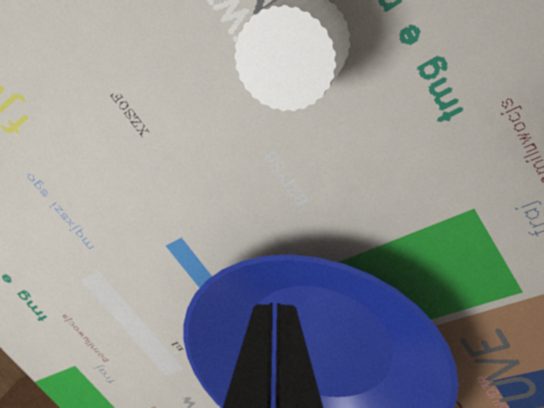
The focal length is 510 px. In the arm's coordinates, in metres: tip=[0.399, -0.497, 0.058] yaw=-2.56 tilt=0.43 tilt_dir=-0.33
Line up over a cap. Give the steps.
Cap: at (292, 52)
Going straight down, the gripper lands at: (355, 121)
Error right in the picture ≈ -0.021 m
Error up in the picture ≈ 0.035 m
Picture right, in the arm's axes = (cos(yaw), sin(yaw)) = (cos(-2.56), sin(-2.56)) = (-0.836, -0.549)
Picture up, in the arm's axes = (-sin(yaw), cos(yaw)) = (0.549, -0.836)
Move = error right × picture right + error up × picture up = -0.021 × (-0.836, -0.549) + 0.035 × (0.549, -0.836) = (0.037, -0.018) m
Target = tip + move = (0.399, -0.497) + (0.037, -0.018) = (0.436, -0.515) m
Distance to move = √(0.037² + (-0.018)²) = 0.041 m
Lined up before the move (within 0.02 m)? 0.041 ≥ 0.02, so no
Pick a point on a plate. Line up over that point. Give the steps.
Plate: at (340, 330)
Going straight down, the gripper lands at: (355, 121)
Error right in the picture ≈ 0.003 m
Error up in the picture ≈ -0.117 m
Picture right, in the arm's axes = (cos(yaw), sin(yaw)) = (cos(-2.56), sin(-2.56)) = (-0.836, -0.549)
Picture up, in the arm's axes = (-sin(yaw), cos(yaw)) = (0.549, -0.836)
Move = error right × picture right + error up × picture up = 0.003 × (-0.836, -0.549) + (-0.117) × (0.549, -0.836) = (-0.067, 0.096) m
Target = tip + move = (0.399, -0.497) + (-0.067, 0.096) = (0.332, -0.401) m
Distance to move = √((-0.067)² + 0.096²) = 0.117 m
Lined up before the move (within 0.02 m)? 0.117 ≥ 0.02, so no
